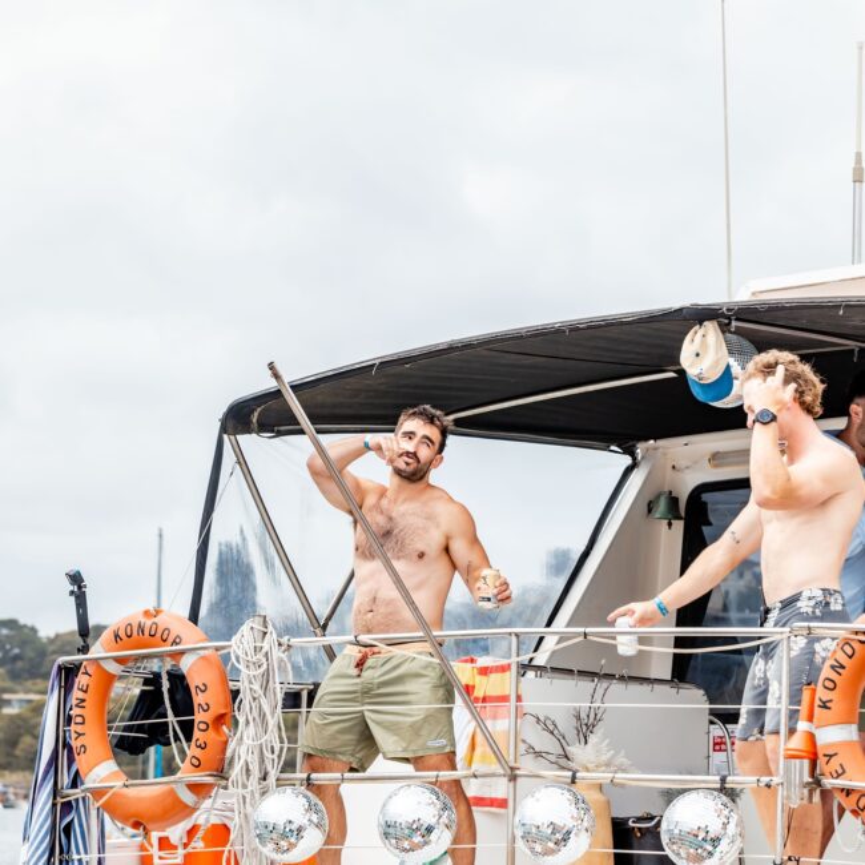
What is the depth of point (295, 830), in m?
9.647
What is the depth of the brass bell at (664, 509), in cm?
1497.3
